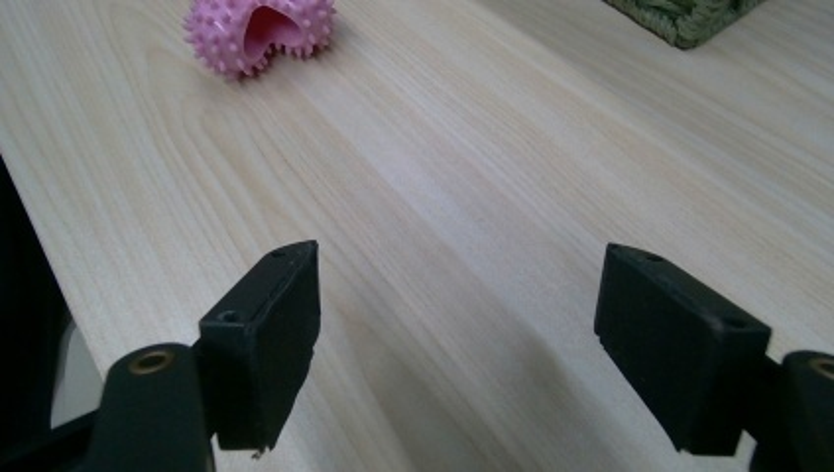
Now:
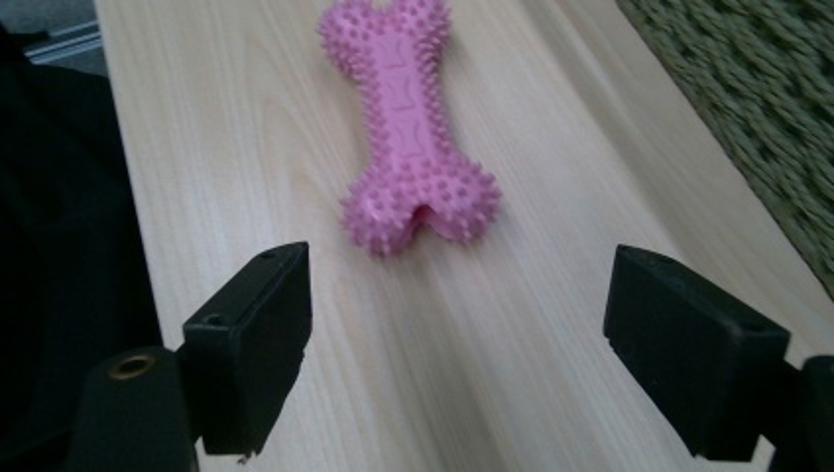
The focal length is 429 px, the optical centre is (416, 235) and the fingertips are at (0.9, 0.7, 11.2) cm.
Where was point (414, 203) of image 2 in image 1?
[251, 2]
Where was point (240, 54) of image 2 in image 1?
out of view
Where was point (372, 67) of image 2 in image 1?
out of view
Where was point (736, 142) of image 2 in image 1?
out of view
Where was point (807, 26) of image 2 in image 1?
out of view
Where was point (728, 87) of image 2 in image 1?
out of view
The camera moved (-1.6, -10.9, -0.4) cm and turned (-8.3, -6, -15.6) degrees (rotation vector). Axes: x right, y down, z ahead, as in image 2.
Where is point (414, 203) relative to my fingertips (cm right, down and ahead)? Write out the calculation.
Match in image 1: (251, 2)
Lens distortion: small
Corrected for the turn = (251, 2) rotated by (8.3, 6, 15.6) degrees = (368, -111)
Shift in y = -111 − 203 = -314 px
Pixels from centre = -111 − 235 = -346 px
Depth = (focal length × move down − pixels from centre × move ahead) / shift = (429 × (-10.9) − (-346) × (-0.4)) / (-314) = (-4676.1 − 138.4) / (-314) = -4814.5 / (-314) = 15.3 cm
Right of the camera = (x − centre x) × depth / focal length = (414 − 416) × 15.3 / 429 = -0.1 cm
Down from the camera = (y − centre y) × depth / focal length = (203 − 235) × 15.3 / 429 = -1.1 cm
From the fingertips = (right, down, depth) − fingertips = (-0.1, -1.1, 15.3) − (0.9, 0.7, 11.2) = (-1.0, -1.8, 4.1) cm
Would the fingertips close on that exact spot? no
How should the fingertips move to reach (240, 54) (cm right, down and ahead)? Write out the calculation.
Match in image 1: out of view, so can't triangulate
Depth by eye ≈ 21.1 cm
Right of the camera = (x − centre x) × depth / focal length = (240 − 416) × 21.1 / 429 = -8.7 cm
Down from the camera = (y − centre y) × depth / focal length = (54 − 235) × 21.1 / 429 = -8.9 cm
From the fingertips = (right, down, depth) − fingertips = (-8.7, -8.9, 21.1) − (0.9, 0.7, 11.2) = (-9.6, -9.6, 9.9) cm
Would the fingertips close on that exact spot? no
